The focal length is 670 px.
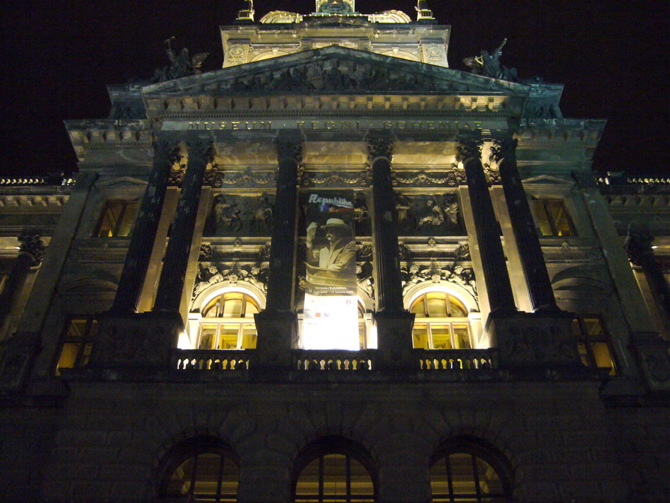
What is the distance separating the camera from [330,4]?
138 feet

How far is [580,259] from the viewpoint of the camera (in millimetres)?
26109

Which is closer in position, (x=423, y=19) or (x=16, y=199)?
(x=16, y=199)

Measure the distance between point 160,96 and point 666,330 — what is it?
22.5 meters

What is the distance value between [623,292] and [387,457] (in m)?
11.7

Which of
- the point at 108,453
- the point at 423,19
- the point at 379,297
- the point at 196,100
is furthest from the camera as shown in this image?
the point at 423,19

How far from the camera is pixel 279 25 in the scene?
38.5 metres

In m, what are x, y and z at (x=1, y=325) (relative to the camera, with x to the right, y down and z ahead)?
(-12.66, 2.82, 25.50)

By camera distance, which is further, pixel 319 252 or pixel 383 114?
pixel 383 114

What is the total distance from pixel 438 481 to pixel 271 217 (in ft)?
41.7

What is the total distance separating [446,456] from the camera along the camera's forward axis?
63.8 feet

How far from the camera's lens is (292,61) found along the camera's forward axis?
96.7ft

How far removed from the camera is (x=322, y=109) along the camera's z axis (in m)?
28.6

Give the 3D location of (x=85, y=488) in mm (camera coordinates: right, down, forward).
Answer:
(-6612, 6283, 17794)

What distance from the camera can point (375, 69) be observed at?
29.6 meters

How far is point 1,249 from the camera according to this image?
29.8 metres

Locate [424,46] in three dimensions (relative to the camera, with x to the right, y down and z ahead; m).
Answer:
(5.10, -11.68, 38.16)

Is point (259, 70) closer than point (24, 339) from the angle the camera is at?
No

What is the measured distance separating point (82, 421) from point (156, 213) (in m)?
9.09

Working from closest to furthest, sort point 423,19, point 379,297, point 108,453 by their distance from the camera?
point 108,453
point 379,297
point 423,19

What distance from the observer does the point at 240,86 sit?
29129 millimetres

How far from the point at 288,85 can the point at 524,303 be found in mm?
13609

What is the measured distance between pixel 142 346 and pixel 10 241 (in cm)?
1267
